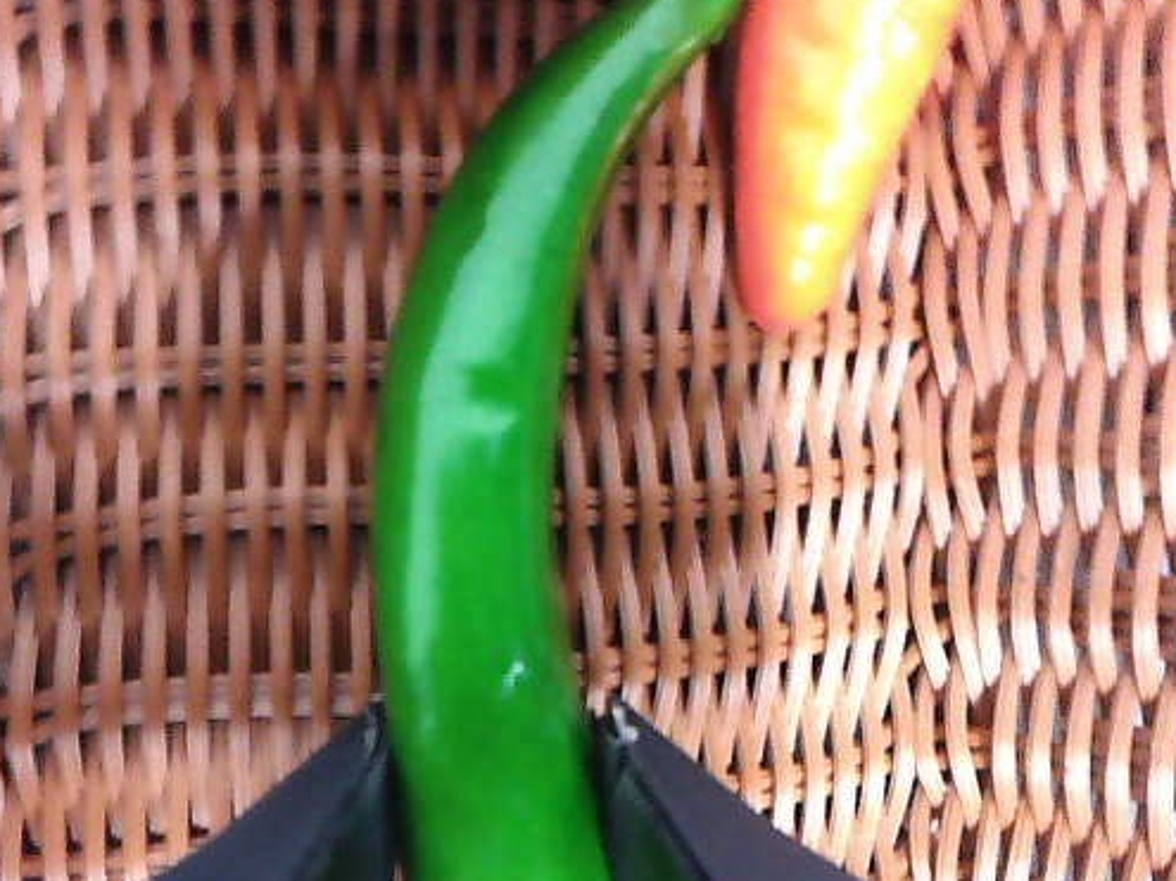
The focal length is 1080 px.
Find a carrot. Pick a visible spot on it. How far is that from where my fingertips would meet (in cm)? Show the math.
Where the fingertips would meet: at (499, 734), depth ≈ 13.3 cm
Carrot: at (837, 112), depth ≈ 13.7 cm
Forward = object depth − fingertip depth = 13.7 − 13.3 = 0.4 cm
Right of the fingertips ≈ 4.3 cm
Down from the fingertips ≈ -7.8 cm
Straight-line distance = √(forward² + right² + down²) = √(0.4² + 4.3² + (-7.8)²) = 8.9 cm
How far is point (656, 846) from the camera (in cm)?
9.4
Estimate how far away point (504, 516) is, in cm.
11.3
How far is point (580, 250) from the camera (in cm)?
12.5
